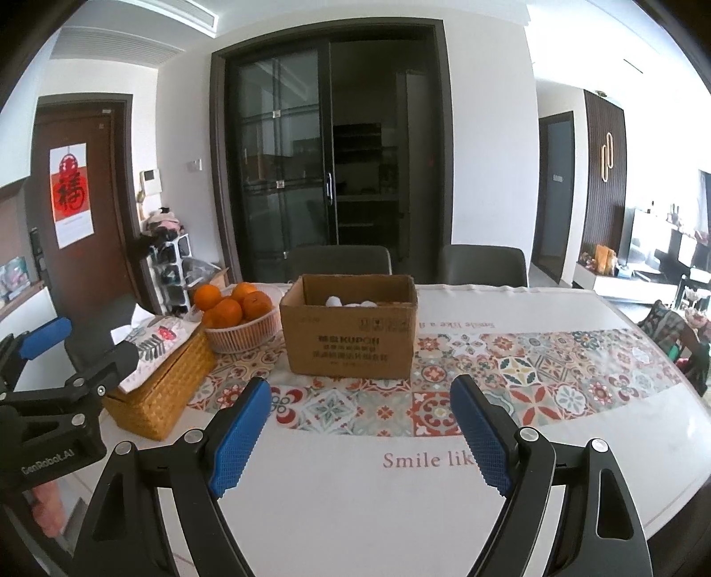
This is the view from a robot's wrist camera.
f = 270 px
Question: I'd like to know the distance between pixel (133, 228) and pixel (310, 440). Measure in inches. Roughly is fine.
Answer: 79 in.

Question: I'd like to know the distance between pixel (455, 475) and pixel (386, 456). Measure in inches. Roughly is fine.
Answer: 4 in.

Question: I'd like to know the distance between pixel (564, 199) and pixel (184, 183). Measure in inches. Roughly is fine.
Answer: 147 in.

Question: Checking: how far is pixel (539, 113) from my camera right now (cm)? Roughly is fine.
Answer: 234 cm.

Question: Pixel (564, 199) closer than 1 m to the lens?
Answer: No.

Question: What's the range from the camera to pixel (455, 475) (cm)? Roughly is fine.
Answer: 31 cm.

